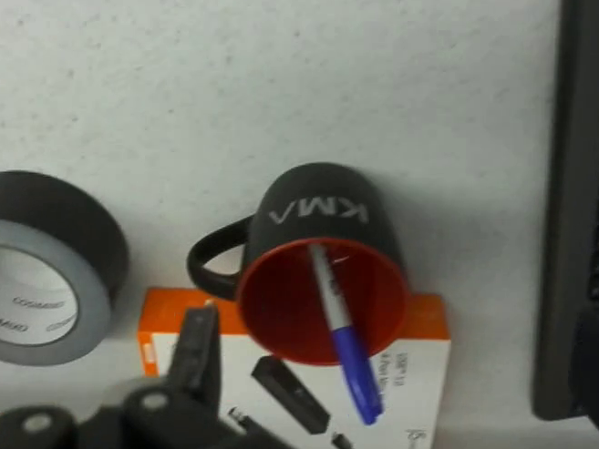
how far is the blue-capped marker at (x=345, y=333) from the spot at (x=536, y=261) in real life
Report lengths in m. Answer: That's roughly 0.148 m.
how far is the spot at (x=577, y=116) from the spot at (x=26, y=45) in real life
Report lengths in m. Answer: That's roughly 0.286 m.
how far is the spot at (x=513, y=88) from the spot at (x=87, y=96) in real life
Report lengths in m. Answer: That's roughly 0.229 m.
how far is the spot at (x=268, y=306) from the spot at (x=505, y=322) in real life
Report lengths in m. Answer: That's roughly 0.177 m.
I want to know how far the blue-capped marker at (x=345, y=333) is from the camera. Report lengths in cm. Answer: Its depth is about 35.0 cm.
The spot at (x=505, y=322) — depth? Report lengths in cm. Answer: 45.4 cm.
